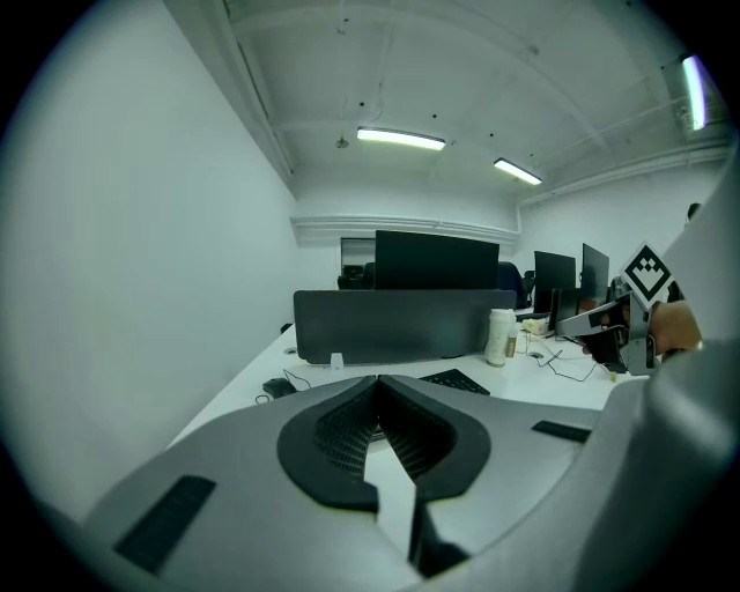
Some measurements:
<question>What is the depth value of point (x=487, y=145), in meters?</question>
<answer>2.179 m</answer>
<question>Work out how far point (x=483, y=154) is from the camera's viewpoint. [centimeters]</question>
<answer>240.8 cm</answer>
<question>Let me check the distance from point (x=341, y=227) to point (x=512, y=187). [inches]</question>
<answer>160.1 in</answer>
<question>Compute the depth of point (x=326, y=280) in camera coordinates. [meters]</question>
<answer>3.232 m</answer>
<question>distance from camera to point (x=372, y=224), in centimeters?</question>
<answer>310.0 cm</answer>
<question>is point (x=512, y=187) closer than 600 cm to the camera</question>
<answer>Yes</answer>
